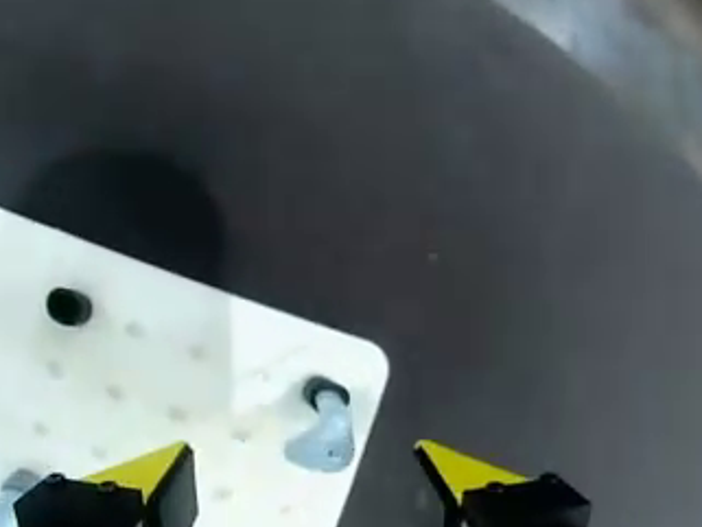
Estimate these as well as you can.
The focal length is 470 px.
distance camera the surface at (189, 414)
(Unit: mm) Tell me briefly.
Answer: Looks like 123 mm.
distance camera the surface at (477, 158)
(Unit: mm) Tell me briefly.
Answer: Looks like 170 mm.
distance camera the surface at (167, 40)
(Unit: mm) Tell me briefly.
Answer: Looks like 139 mm.
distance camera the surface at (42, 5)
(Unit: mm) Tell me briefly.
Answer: Looks like 124 mm.
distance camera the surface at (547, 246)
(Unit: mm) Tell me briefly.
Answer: Looks like 176 mm.
